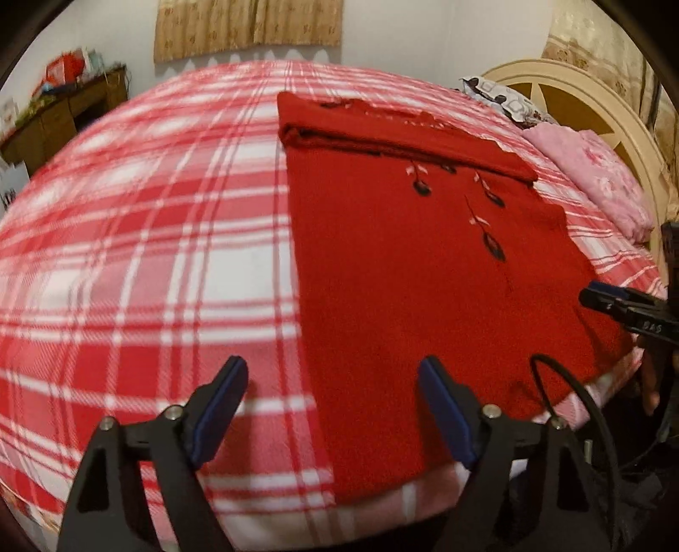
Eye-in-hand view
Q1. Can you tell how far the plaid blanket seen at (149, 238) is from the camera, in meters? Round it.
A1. 0.16 m

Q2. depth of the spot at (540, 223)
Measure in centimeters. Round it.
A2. 23 cm

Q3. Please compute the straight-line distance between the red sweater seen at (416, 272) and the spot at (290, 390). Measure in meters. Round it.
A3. 0.11 m

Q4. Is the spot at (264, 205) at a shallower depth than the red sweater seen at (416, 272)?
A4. No

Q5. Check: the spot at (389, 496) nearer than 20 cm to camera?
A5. Yes

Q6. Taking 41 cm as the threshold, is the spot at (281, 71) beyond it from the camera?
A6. Yes

